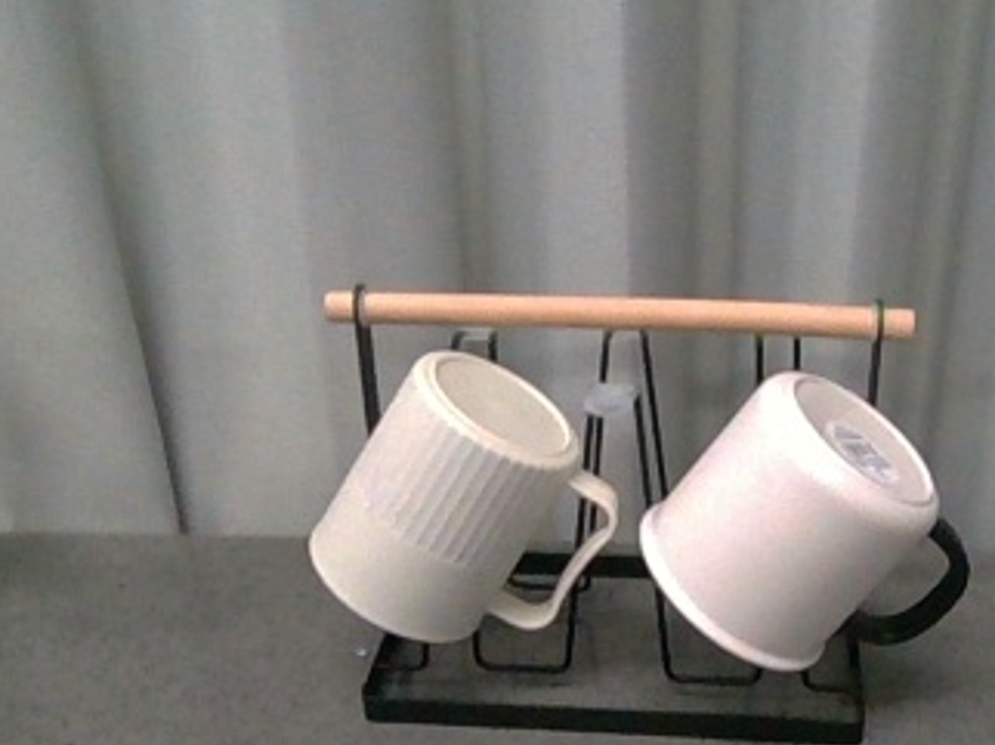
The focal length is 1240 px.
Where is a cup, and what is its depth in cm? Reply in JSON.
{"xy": [465, 468], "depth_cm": 46.9}
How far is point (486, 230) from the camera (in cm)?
63.8
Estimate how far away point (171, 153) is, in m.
0.600
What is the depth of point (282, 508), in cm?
69.6
